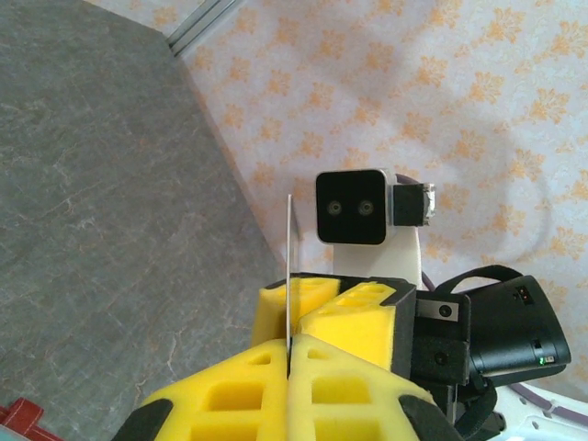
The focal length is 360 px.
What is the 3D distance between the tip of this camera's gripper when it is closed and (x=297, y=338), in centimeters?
0.9

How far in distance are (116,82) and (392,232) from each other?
543 millimetres

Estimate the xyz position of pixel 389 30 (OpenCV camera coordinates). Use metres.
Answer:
(0.175, -0.336, 0.632)

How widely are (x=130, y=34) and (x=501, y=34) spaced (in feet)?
2.08

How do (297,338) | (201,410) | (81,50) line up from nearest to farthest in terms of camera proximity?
(201,410), (297,338), (81,50)

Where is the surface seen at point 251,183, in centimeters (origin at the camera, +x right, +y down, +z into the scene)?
(-8.5, -8.4, 80.0)

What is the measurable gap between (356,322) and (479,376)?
0.17 metres

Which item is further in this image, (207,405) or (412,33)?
(412,33)

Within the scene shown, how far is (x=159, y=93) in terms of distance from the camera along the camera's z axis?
649 mm

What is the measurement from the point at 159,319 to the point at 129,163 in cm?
22.5

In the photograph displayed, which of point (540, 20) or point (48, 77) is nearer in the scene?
point (48, 77)

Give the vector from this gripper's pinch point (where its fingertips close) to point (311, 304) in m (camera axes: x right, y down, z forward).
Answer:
(0.008, -0.002, 0.049)

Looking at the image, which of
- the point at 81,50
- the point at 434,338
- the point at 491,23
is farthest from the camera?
the point at 491,23

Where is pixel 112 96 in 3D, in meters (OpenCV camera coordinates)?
(-0.269, -0.191, 0.545)

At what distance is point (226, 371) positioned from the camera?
0.238ft

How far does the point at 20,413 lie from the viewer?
11.12 inches

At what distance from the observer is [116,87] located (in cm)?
56.0

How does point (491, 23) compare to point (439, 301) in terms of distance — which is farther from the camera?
point (491, 23)

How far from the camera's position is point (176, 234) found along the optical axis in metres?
0.53

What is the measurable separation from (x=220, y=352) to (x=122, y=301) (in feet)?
0.52

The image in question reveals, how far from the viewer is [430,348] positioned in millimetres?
172

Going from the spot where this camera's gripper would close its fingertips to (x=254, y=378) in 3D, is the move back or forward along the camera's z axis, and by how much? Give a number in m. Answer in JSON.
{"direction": "back", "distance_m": 0.023}

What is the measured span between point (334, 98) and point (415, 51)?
161 millimetres

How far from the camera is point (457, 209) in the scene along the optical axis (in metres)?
0.64

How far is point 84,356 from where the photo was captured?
1.159ft

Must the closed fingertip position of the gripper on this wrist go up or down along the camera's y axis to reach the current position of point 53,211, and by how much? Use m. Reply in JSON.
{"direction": "up", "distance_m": 0.045}

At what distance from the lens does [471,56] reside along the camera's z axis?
1.927ft
